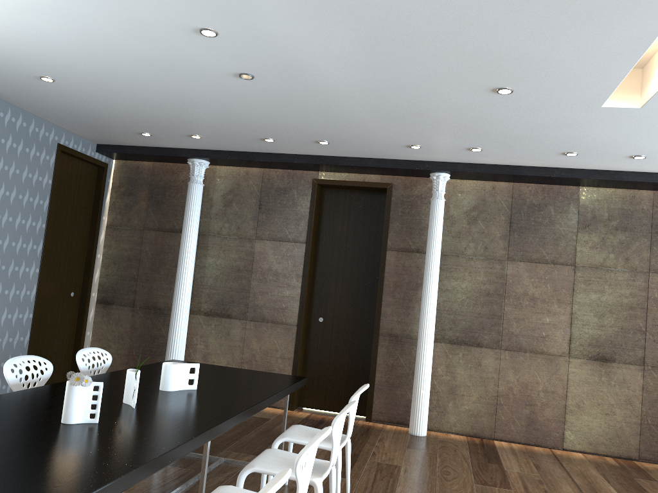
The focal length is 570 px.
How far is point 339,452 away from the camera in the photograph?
3712 millimetres

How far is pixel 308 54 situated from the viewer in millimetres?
3800

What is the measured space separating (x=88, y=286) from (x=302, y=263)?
2755 mm

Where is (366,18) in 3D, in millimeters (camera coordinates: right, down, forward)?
(213, -1290, 3227)

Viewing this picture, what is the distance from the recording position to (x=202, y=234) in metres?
7.21

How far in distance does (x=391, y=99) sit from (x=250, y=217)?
122 inches

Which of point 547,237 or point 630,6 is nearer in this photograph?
point 630,6

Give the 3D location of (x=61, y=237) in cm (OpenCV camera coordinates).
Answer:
(-318, -11, 677)

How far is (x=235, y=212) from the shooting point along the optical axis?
7154mm

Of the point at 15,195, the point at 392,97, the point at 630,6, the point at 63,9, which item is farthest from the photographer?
the point at 15,195

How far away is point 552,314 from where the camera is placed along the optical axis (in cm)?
630

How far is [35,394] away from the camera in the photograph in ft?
10.1

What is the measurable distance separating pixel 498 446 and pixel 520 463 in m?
0.58

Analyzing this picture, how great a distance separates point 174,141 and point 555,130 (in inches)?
162

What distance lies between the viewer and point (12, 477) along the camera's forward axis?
187cm

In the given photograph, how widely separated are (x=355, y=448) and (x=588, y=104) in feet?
11.8

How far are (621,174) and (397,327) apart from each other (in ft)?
9.49

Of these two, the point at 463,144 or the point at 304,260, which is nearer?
the point at 463,144

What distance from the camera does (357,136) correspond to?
18.4 feet

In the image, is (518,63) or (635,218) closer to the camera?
(518,63)

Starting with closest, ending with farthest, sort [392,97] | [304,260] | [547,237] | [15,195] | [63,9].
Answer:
[63,9], [392,97], [15,195], [547,237], [304,260]

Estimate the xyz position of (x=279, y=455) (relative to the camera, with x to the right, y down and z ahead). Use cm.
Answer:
(-29, 124, 338)

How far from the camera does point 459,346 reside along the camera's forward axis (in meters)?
6.46
